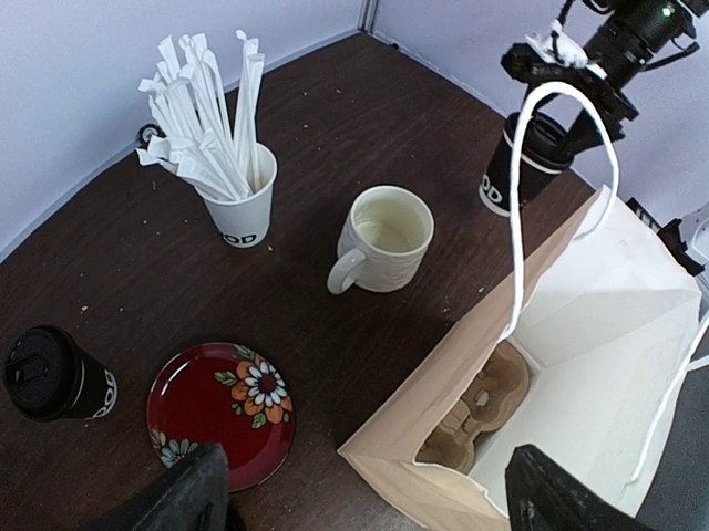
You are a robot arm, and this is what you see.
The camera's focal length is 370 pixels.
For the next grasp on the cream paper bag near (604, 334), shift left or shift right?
right
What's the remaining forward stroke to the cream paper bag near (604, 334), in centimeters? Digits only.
17
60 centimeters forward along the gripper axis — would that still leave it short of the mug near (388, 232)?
no
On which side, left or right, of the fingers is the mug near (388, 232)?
right
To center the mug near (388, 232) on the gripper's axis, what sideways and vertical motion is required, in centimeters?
right 2, down 5
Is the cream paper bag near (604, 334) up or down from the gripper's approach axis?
down
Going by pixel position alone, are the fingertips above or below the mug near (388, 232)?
below
